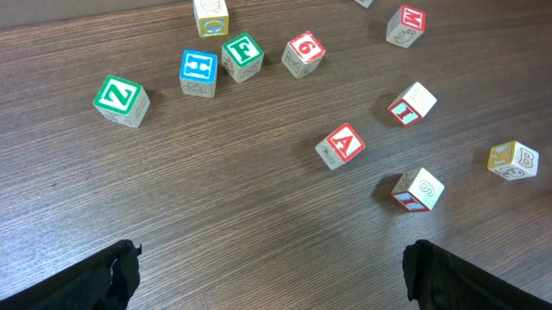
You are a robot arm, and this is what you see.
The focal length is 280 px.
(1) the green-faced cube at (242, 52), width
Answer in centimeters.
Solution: about 3.9 centimetres
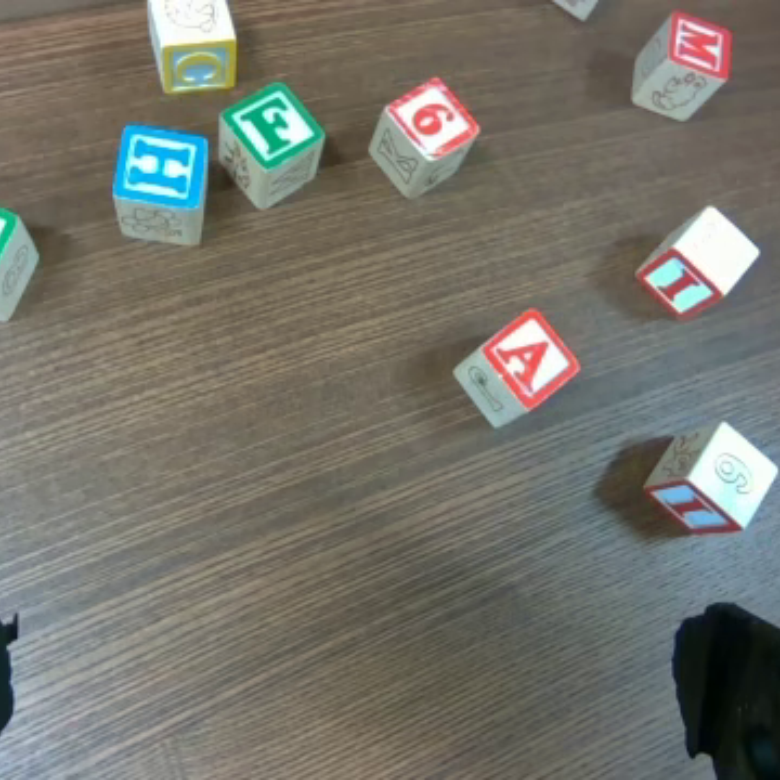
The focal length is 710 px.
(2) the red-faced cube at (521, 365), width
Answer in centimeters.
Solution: about 4.0 centimetres
